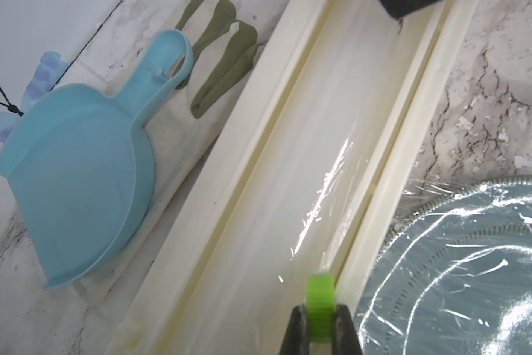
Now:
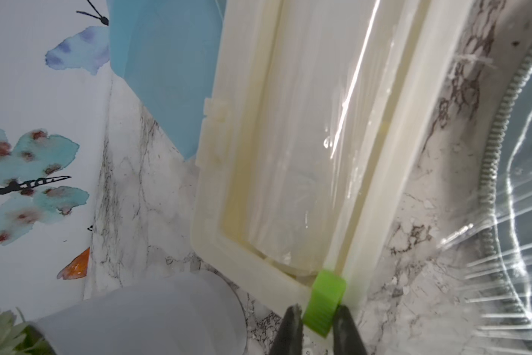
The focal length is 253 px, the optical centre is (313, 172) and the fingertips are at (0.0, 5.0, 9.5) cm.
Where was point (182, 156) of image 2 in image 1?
[46, 278]
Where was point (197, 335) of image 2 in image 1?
out of view
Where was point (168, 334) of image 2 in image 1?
out of view
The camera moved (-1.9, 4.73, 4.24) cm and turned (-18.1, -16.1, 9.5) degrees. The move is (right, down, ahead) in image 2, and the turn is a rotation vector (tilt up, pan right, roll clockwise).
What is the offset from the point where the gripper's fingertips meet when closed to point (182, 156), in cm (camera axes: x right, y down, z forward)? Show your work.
Same point in image 1: (46, 278)
Lens distortion: small, but non-square pixels can throw off triangulation
Estimated depth ≈ 22.8 cm
Right of the camera = (x - centre x) * depth / focal length = (182 - 313) * 22.8 / 253 = -11.8 cm
Down from the camera = (y - centre y) * depth / focal length = (156 - 172) * 22.8 / 253 = -1.4 cm
Offset = (right, down, depth) - fingertips = (-11.8, -1.4, 22.8) - (0.0, 5.0, 9.5) = (-11.8, -6.4, 13.3) cm
Between the fingers? no
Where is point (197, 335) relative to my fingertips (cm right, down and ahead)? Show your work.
Same point in image 1: out of view, so can't triangulate
Estimated depth ≈ 18.9 cm
Right of the camera ≈ -8.7 cm
Down from the camera ≈ 11.4 cm
Offset = (right, down, depth) - fingertips = (-8.7, 11.4, 18.9) - (0.0, 5.0, 9.5) = (-8.7, 6.4, 9.4) cm
Between the fingers? no
